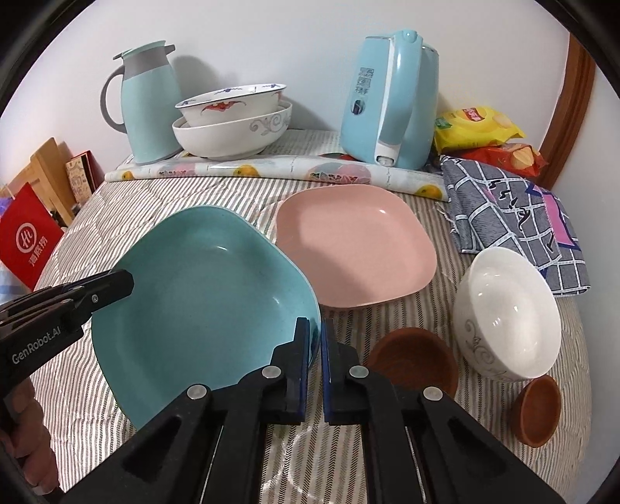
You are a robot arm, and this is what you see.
[request] Give an estimate of the distance between the spot at pixel (212, 403) and the teal plate at (202, 295). Answer in mm. Leave out the unit.
[reply] 115
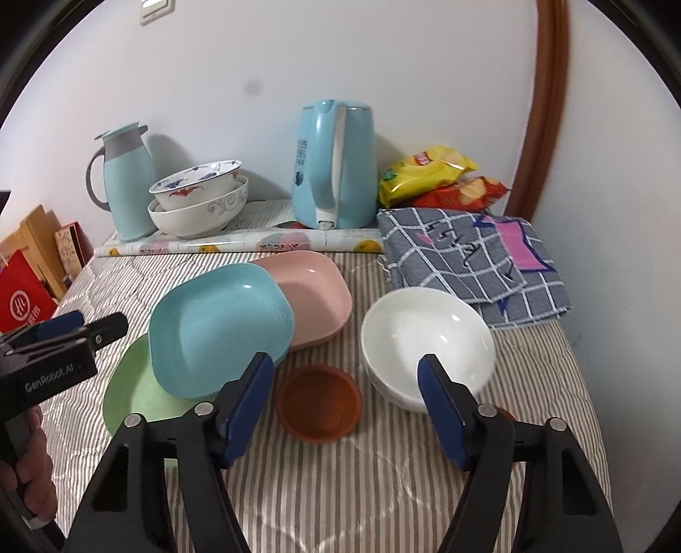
[request] Give an estimate of the distance between the spot at pixel (452, 121) and the white bowl at (426, 336). Answer in mm. Leave out the unit.
[reply] 442
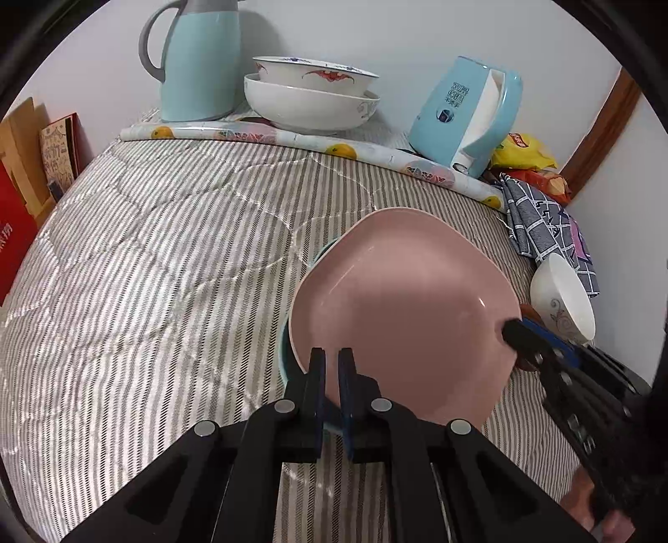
[request] Give an estimate of the distance between the pink square plate at (400, 326) and the blue kettle at (464, 112). Answer in mm. Leave out the unit.
[reply] 338
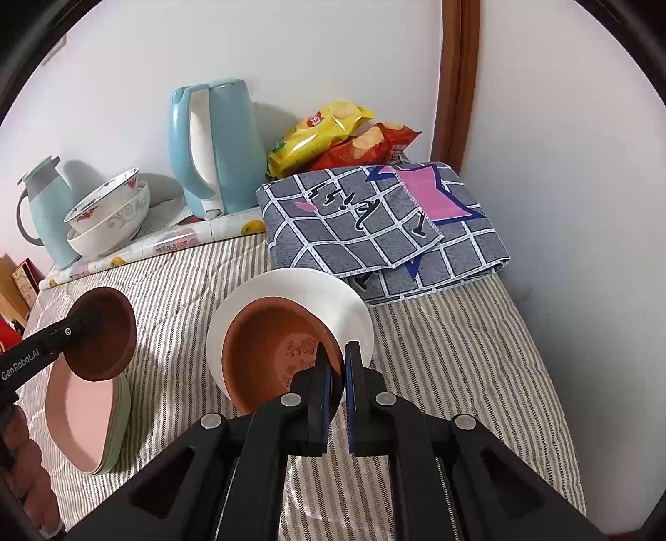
[request] Give an estimate of the distance between the terracotta bowl at (271, 350) and the white bowl at (300, 291). Answer in mm. Leave out the unit.
[reply] 88
